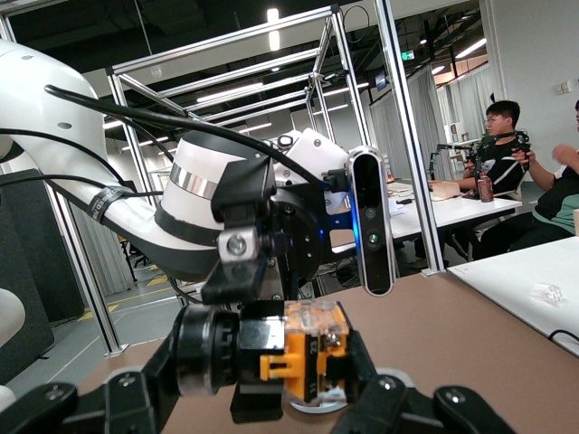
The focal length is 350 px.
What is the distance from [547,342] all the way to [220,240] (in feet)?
2.648

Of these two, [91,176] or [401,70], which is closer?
[91,176]

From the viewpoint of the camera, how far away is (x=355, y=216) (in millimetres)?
261

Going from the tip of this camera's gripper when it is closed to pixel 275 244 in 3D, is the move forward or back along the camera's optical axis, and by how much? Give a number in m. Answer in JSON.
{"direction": "forward", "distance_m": 0.040}

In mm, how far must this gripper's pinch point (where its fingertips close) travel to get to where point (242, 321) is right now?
37

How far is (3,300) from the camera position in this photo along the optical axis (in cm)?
60.1

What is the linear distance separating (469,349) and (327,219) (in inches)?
25.76

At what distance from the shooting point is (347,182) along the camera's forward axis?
0.267 metres

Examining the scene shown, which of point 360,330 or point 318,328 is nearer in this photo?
point 318,328

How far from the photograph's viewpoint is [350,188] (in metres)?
0.261

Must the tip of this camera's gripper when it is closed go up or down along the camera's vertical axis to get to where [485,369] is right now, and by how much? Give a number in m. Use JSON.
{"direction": "down", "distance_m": 0.235}

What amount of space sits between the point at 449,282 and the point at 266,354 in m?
1.114

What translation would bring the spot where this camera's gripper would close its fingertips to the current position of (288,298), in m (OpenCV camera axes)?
(0.008, 0.006, 0.122)

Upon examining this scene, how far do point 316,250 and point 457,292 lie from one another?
90.6 cm

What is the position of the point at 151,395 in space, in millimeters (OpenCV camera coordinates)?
(-47, 59, 116)

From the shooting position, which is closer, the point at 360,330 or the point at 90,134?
the point at 90,134

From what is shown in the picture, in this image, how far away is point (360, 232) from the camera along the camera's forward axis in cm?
26.1

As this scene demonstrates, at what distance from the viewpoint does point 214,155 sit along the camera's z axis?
0.288 m

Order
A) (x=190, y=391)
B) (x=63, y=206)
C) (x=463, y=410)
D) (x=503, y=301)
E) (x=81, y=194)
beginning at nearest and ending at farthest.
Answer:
(x=463, y=410) → (x=190, y=391) → (x=81, y=194) → (x=503, y=301) → (x=63, y=206)

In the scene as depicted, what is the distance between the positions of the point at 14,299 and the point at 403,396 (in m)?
0.764

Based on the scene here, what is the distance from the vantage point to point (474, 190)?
7.572 ft

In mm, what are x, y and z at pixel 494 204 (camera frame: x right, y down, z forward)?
(1189, -80, 2040)

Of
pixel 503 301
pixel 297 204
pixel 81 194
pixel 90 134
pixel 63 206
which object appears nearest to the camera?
pixel 297 204

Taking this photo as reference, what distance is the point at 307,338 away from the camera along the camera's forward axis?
126 millimetres

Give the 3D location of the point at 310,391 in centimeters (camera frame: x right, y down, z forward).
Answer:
(0.7, 6.2, 12.5)

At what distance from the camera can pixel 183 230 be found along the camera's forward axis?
0.308 m

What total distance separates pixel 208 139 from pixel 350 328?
0.205 metres
